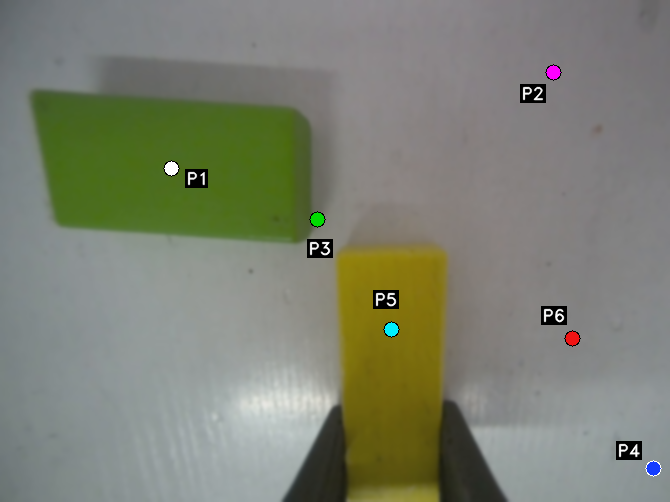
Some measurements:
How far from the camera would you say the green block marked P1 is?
71 mm from the camera.
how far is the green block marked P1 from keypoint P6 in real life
roughly 122 mm
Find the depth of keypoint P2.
That's 70 mm.
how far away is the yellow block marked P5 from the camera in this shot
It's roughly 73 mm from the lens.
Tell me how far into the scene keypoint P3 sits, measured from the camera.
The depth is 83 mm.
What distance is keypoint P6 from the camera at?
I'd estimate 81 mm.
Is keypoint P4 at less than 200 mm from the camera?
yes
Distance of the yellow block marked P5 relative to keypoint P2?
Close to 78 mm.
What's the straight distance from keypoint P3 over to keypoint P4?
Close to 141 mm.
